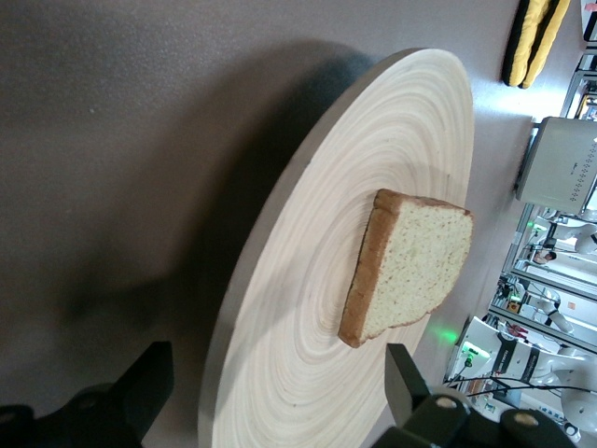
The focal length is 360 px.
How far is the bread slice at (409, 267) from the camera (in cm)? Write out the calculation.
True size ≈ 11.1 cm
Edges: (393, 327), (429, 198)
Size in the image = √((429 - 393)² + (327 - 198)²) = 134 px
Distance = focal length · true size / size in the image = 360 · 11.1 / 134 = 29.8 cm
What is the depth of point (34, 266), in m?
0.110
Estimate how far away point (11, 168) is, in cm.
9.8
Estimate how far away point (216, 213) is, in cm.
16.3
